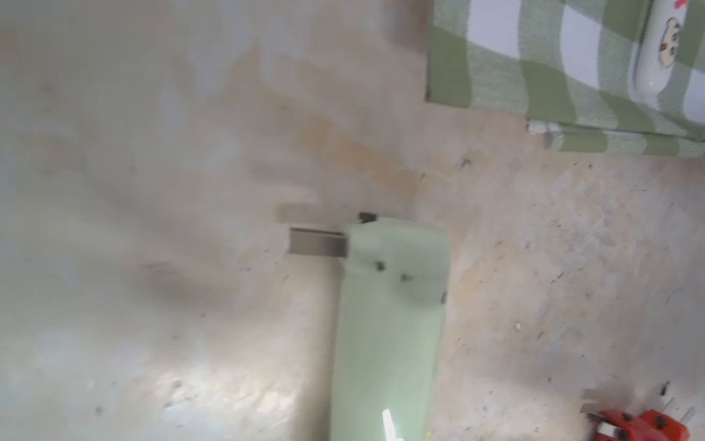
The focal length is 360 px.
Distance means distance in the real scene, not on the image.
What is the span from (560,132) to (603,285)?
0.336ft

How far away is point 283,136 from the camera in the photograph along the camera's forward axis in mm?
119

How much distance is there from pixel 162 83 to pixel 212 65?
13 millimetres

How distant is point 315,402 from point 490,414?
94 millimetres

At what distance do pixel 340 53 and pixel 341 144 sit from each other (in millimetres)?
25

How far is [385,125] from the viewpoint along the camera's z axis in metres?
0.128

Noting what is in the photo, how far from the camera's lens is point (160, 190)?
0.368 ft

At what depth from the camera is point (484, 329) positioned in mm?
159

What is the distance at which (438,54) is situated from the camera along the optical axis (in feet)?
0.361

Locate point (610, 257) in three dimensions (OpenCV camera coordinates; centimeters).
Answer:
(14.0, 1.8, 17.6)

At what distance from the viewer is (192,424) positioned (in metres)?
0.126

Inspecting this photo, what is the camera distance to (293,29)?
0.374 feet

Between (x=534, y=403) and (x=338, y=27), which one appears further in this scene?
(x=534, y=403)

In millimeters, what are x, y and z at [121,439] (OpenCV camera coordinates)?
(-71, 65, 120)

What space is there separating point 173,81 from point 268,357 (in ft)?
0.277

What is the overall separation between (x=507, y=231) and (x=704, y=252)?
17.0cm

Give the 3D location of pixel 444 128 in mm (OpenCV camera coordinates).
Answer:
(36, -32, 135)

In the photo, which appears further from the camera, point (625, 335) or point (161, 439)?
point (625, 335)

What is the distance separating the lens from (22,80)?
3.96 inches

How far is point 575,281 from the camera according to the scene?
0.562ft

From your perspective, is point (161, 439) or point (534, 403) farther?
point (534, 403)

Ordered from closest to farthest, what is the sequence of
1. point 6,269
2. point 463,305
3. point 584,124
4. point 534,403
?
point 6,269 → point 584,124 → point 463,305 → point 534,403

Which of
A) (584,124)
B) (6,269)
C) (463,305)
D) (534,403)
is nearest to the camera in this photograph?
(6,269)
